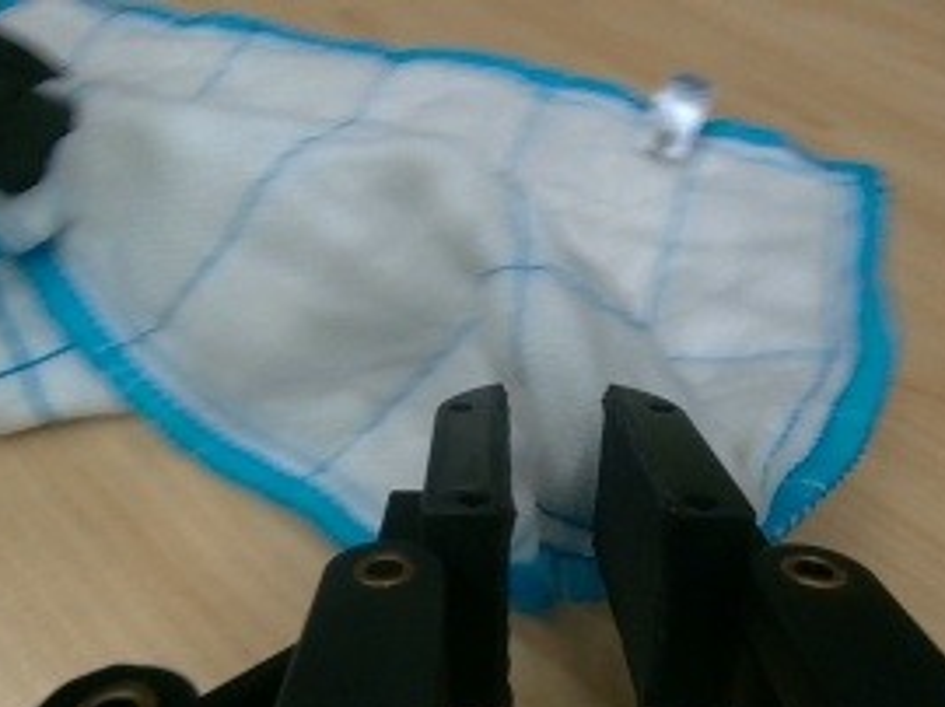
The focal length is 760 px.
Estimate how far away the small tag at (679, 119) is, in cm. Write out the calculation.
Actual size ≈ 1.6 cm
Edge pixels: (652, 119), (708, 119)
Size in pixels = 708 - 652 = 56 px
Distance from the camera = focal length * actual size / size in pixels = 760 * 1.6 / 56 = 21.7 cm
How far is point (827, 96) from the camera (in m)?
0.22
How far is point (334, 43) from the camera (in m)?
0.23
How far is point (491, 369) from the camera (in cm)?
12.9
